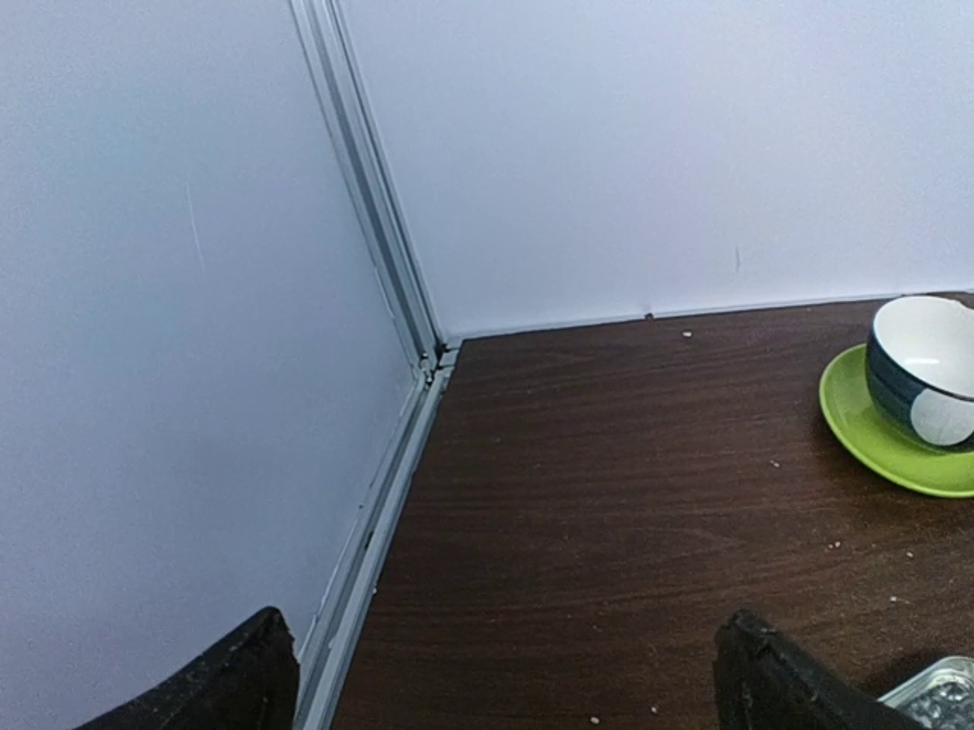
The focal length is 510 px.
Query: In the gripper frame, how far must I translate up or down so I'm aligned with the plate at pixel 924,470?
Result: Shift 5.5 centimetres down.
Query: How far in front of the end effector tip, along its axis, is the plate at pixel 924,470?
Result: The plate at pixel 924,470: 12.4 centimetres.
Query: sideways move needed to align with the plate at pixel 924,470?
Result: 24.7 centimetres right, approximately.
